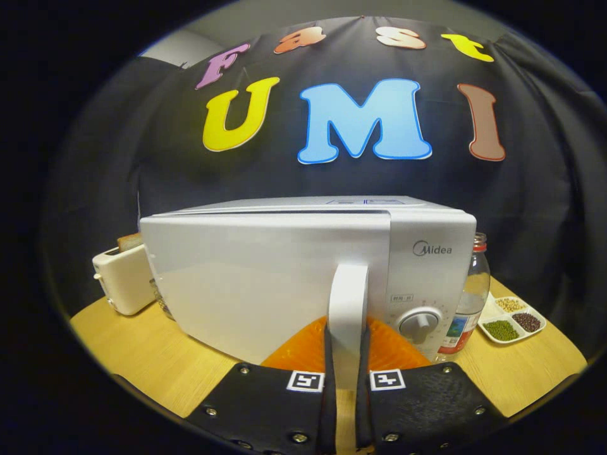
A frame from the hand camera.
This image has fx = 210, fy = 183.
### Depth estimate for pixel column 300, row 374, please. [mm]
66 mm

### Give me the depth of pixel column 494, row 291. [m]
0.307 m

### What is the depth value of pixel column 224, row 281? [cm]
18.0 cm

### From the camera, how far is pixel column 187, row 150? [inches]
25.6 in

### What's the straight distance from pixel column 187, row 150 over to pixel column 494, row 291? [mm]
1087 mm

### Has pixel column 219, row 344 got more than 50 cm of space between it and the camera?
no

